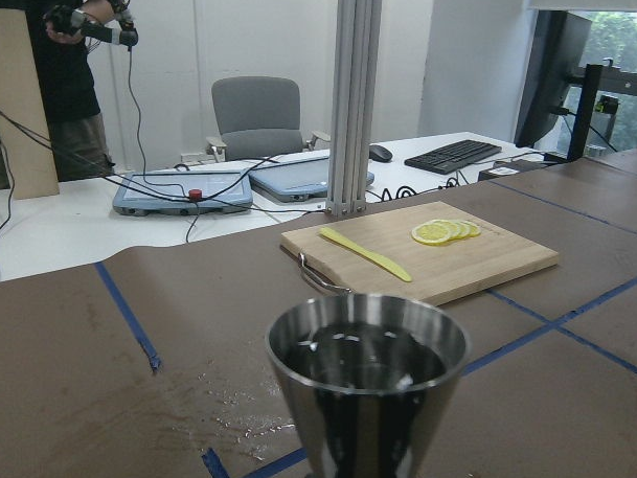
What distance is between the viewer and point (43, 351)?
469 mm

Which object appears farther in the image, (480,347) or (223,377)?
(480,347)

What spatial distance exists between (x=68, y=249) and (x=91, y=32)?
22.71 inches

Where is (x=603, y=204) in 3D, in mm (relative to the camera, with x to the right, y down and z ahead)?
(561, -68, 951)

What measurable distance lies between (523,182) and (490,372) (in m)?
0.69

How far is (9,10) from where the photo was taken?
0.97m

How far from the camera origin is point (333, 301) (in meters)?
0.24

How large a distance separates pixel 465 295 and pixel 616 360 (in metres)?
0.17

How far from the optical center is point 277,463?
366mm

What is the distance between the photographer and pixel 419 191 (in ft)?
4.23

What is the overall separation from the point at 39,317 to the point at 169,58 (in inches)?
86.40

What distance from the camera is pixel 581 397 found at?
44.5 cm

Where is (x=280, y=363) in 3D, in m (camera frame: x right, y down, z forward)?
(-0.016, 0.053, 0.207)

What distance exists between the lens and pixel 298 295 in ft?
1.92

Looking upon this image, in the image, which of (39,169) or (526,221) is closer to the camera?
(526,221)

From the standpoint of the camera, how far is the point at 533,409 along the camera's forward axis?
0.43m

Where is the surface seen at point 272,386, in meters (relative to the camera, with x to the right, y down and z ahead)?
(-0.042, 0.134, 0.440)

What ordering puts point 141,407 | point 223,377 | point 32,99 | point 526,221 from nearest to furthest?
1. point 141,407
2. point 223,377
3. point 526,221
4. point 32,99

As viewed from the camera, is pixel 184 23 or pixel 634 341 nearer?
pixel 634 341

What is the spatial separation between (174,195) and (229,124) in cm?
133.0

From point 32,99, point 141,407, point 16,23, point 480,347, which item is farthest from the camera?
point 32,99

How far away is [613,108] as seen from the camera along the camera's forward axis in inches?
57.97

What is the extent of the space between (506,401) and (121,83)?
2380mm
